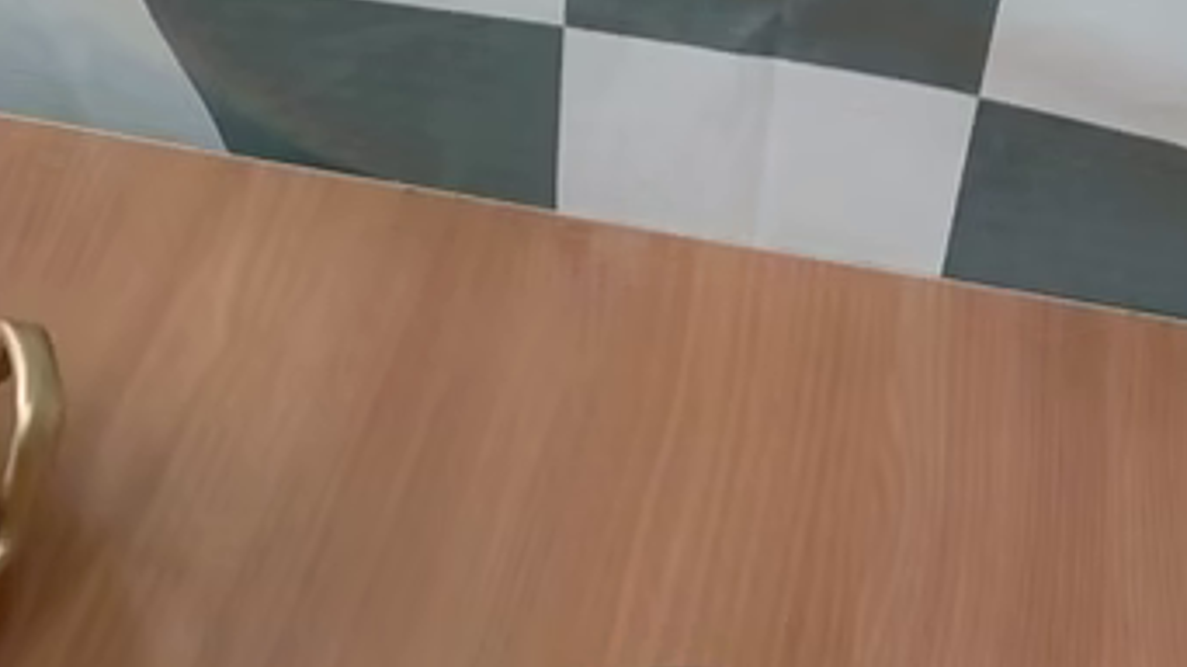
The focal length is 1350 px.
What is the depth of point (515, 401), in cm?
48.8
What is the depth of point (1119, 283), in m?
0.532
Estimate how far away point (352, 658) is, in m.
0.426
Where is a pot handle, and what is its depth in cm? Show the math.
Pixel: (19, 359)
Opposite edges: (5, 567), (24, 325)
Span in pixels = sqrt((24 - 5)^2 + (567 - 325)^2) = 243 px
Real span: about 6.8 cm
Distance from the camera = focal length * real span / span in pixels = 1350 * 6.8 / 243 = 37.8 cm
